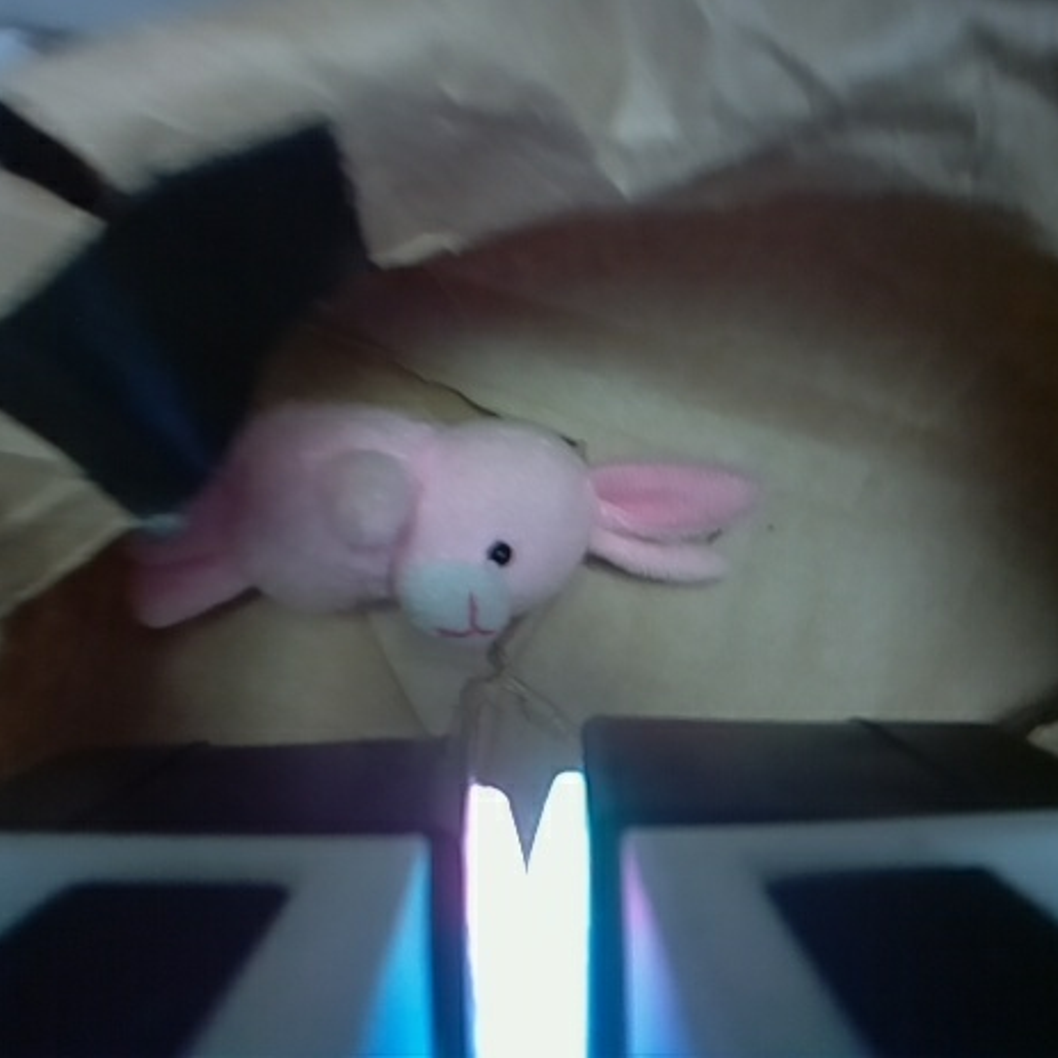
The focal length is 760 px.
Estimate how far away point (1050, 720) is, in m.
0.153
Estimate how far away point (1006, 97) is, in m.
0.067
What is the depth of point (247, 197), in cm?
6.3
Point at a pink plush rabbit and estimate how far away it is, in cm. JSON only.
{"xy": [417, 522], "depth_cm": 11.9}
